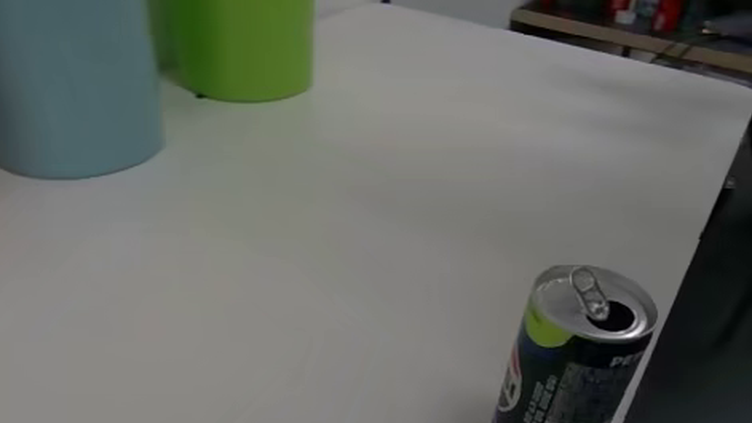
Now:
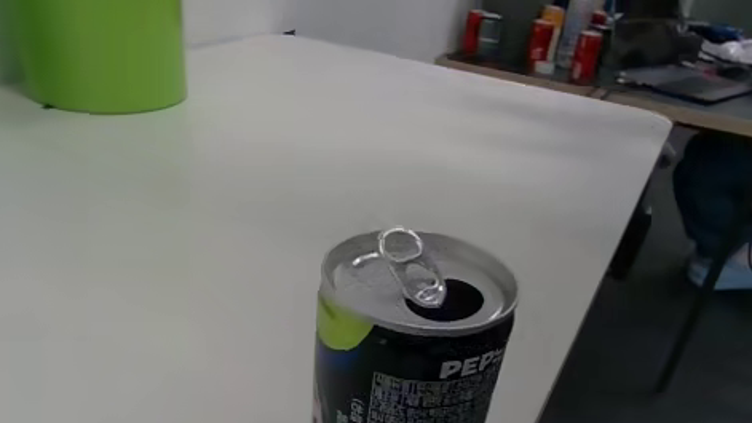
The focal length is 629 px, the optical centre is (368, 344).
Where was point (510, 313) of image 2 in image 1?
[653, 327]
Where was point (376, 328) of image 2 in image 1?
[574, 336]
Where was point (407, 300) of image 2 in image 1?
[587, 316]
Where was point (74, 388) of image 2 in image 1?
[306, 352]
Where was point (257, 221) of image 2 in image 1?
[402, 210]
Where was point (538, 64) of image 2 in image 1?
[620, 14]
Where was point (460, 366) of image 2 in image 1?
[622, 360]
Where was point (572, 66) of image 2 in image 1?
[654, 15]
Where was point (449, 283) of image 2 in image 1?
[611, 303]
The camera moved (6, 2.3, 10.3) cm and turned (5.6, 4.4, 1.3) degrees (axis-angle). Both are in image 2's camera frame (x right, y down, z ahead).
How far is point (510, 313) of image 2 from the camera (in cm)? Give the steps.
Same point in image 1: (653, 327)
Lens distortion: small
Without the rotation = (653, 327) rotated by (-5.6, -4.4, -1.3) degrees = (597, 382)
Shift in x = 597 - 510 = 87 px
Pixels from centre = 597 - 368 = 229 px
Depth = (focal length · move right - pixels from centre · move ahead) / shift = (629 · 6 - 229 · 10.3) / 87 = (3774 - 2358.7) / 87 = 1415.3 / 87 = 16.3 cm
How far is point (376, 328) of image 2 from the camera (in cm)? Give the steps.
Same point in image 1: (574, 336)
Lens distortion: small
Without the rotation = (574, 336) rotated by (-5.6, -4.4, -1.3) degrees = (523, 393)
Shift in x = 523 - 376 = 147 px
Pixels from centre = 523 - 368 = 155 px
Depth = (focal length · move right - pixels from centre · move ahead) / shift = (629 · 6 - 155 · 10.3) / 147 = (3774 - 1596.5) / 147 = 2177.5 / 147 = 14.8 cm
